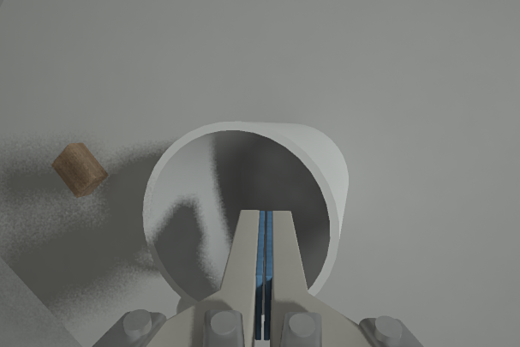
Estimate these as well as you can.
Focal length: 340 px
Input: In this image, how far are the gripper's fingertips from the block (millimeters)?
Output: Roughly 203 mm.
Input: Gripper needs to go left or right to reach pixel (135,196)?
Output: Going by the photo, left.
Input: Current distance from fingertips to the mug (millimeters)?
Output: My estimate: 118 mm.
